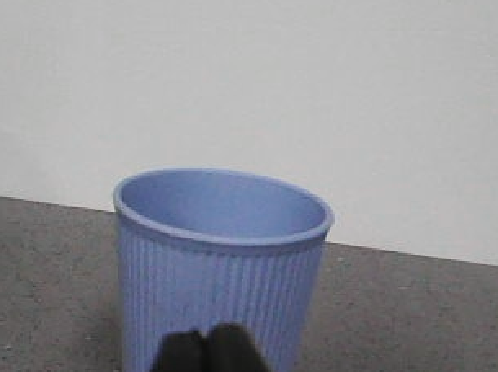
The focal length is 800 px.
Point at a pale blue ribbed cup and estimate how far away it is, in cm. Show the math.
Location: (219, 279)
Edges: (119, 286), (317, 274)
Apparent span = √((317 - 119)² + (286 - 274)²) = 198 px
Actual span ≈ 7.1 cm
Distance from the camera = focal length · actual span / apparent span = 800 · 7.1 / 198 = 28.7 cm
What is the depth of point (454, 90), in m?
0.538
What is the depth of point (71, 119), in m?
0.578
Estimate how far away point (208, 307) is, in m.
0.265
